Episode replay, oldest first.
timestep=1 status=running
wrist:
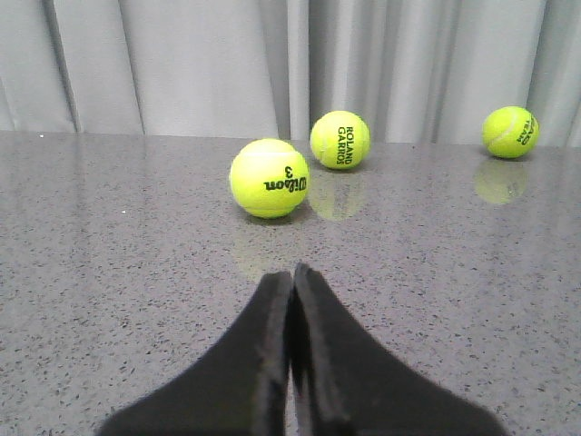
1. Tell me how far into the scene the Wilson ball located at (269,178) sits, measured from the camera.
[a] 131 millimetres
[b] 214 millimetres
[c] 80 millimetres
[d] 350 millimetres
d
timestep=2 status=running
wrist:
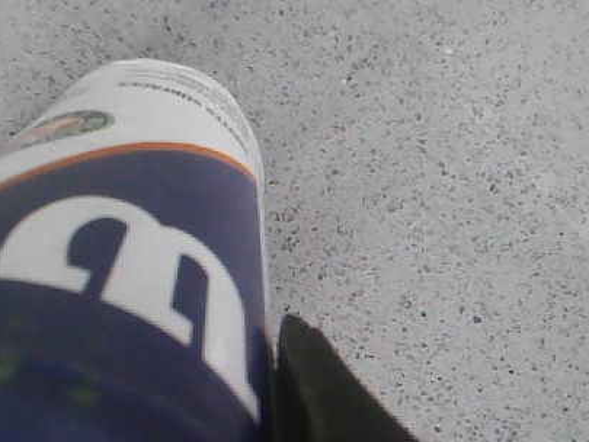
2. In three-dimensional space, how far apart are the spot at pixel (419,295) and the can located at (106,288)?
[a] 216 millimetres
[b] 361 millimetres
a
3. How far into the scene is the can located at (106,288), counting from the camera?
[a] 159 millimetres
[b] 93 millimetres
b
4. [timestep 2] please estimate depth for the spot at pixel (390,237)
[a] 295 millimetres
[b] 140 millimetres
a
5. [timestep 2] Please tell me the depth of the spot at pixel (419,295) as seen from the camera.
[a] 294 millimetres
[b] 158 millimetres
a
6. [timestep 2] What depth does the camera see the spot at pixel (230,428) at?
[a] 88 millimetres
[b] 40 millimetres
a
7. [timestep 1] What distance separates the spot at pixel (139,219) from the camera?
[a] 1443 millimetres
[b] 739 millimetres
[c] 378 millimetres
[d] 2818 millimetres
c
